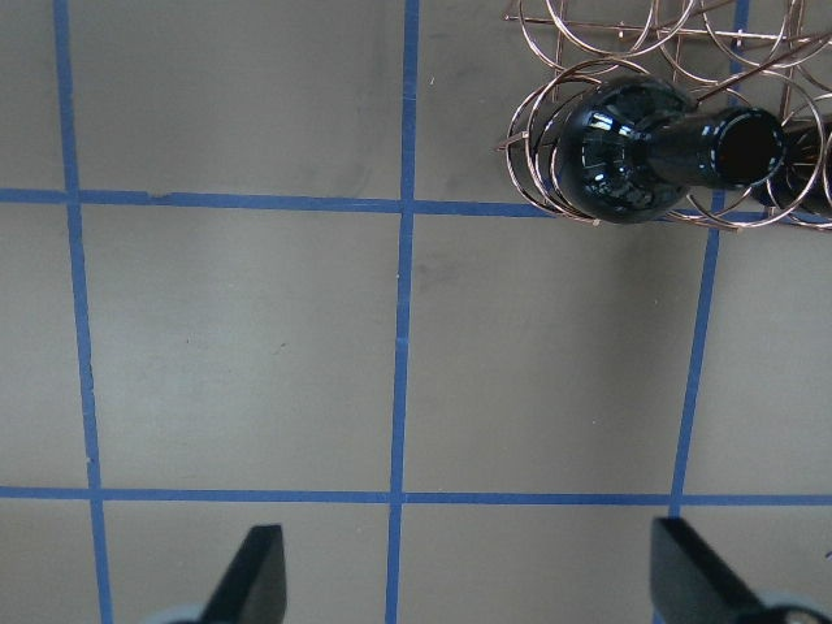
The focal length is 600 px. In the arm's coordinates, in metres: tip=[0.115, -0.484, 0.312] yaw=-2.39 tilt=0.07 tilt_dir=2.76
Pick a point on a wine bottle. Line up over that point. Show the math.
Wine bottle: at (637, 143)
Spot straight below the gripper: (422, 323)
Error right in the image ~ 0.090 m
Error up in the image ~ 0.114 m
Image right, in the arm's axes = (cos(yaw), sin(yaw)) = (cos(-2.39), sin(-2.39)) = (-0.731, -0.683)
Image up, in the arm's axes = (-sin(yaw), cos(yaw)) = (0.683, -0.731)
Move = error right * image right + error up * image up = 0.090 * (-0.731, -0.683) + 0.114 * (0.683, -0.731) = (0.012, -0.145) m
Target = tip + move = (0.115, -0.484) + (0.012, -0.145) = (0.127, -0.629) m
Distance to move = sqrt(0.012**2 + (-0.145)**2) = 0.145 m
Lined up to begin with (within 0.02 m)? 0.145 >= 0.02, so no
